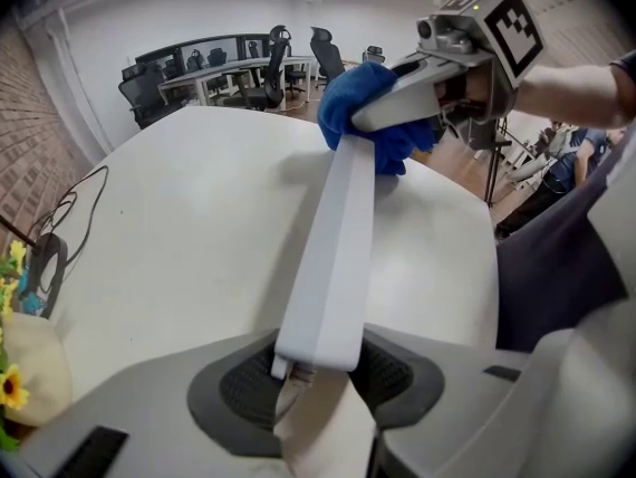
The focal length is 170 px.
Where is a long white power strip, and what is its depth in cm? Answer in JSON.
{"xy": [323, 324], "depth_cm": 8.3}
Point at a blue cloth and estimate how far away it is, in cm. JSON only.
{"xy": [394, 143], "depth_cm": 14.3}
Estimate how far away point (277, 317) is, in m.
0.111
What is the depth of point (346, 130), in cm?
13.6
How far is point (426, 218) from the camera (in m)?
0.170
